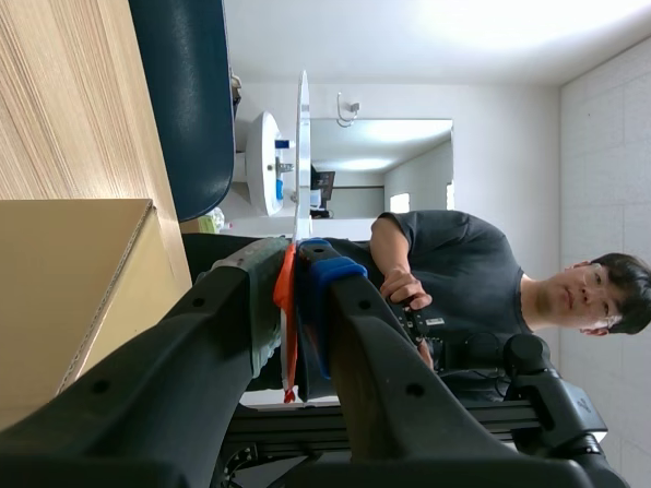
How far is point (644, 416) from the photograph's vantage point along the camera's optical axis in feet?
6.498

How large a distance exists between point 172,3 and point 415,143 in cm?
253.9

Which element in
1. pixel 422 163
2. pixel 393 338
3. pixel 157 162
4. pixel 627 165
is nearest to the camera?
pixel 393 338

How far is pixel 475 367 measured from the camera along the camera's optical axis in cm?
100.2

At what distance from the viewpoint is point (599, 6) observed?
1696 millimetres

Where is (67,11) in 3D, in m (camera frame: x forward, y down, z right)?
(0.305, -0.166, -0.184)

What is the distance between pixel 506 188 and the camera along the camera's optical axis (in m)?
2.572

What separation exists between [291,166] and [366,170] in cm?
91.1

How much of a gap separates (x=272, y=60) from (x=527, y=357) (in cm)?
194.7

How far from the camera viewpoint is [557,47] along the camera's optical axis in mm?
2057

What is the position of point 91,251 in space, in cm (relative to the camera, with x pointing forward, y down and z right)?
(15.6, 0.3, -8.5)

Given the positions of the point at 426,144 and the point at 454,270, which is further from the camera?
the point at 426,144

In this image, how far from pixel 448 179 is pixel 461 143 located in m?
0.227

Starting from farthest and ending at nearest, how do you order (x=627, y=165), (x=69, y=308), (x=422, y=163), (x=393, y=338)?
(x=422, y=163), (x=627, y=165), (x=69, y=308), (x=393, y=338)

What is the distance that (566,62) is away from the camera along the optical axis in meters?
2.223

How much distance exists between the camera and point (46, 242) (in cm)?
15.8

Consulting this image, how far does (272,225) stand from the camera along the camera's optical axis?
2486 millimetres

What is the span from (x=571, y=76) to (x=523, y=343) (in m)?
2.088

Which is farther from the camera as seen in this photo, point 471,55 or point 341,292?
point 471,55

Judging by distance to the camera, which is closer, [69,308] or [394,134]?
[69,308]

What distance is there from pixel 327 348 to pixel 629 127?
2.521m

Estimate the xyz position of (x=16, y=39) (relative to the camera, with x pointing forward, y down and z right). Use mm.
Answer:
(253, -121, -182)

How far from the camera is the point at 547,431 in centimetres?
80.8
